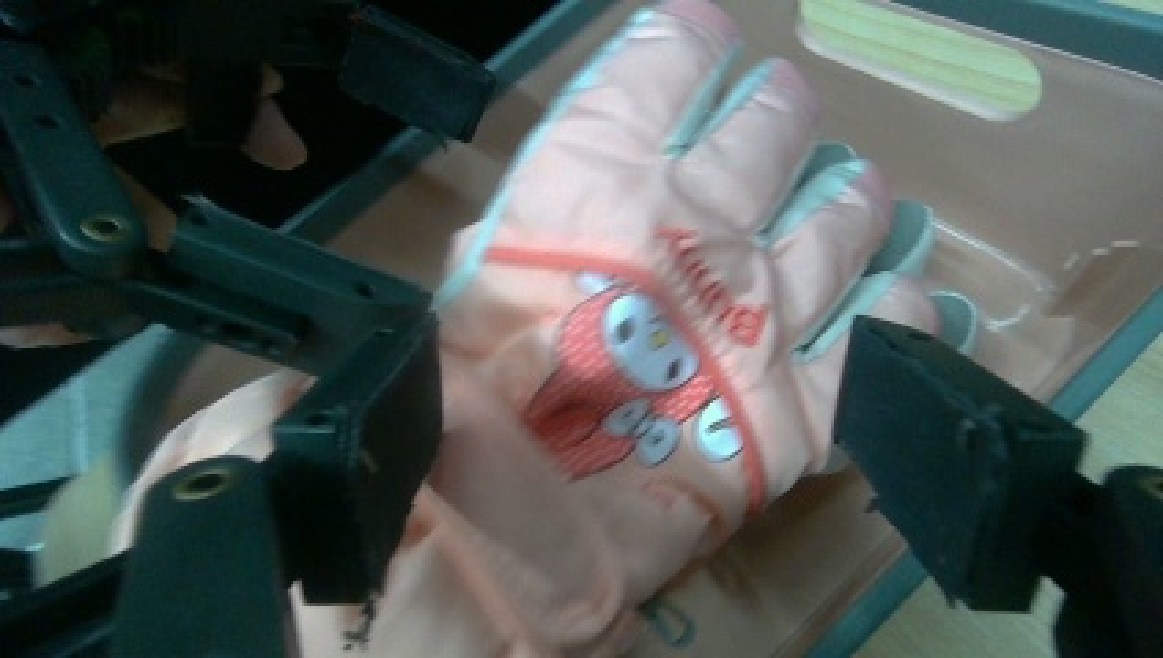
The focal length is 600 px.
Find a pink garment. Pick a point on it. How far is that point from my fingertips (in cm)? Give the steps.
Where the fingertips would meet: pixel (627, 363), depth ≈ 11.2 cm
Pink garment: pixel (656, 267), depth ≈ 12.2 cm
Forward = object depth - fingertip depth = 12.2 - 11.2 = 1.0 cm
Right of the fingertips ≈ 0.7 cm
Down from the fingertips ≈ -1.9 cm
Total distance = √(forward² + right² + down²) = √(1.0² + 0.7² + (-1.9)²) = 2.3 cm
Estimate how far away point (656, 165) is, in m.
0.13
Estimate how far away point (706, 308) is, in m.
0.13
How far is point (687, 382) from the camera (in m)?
0.13
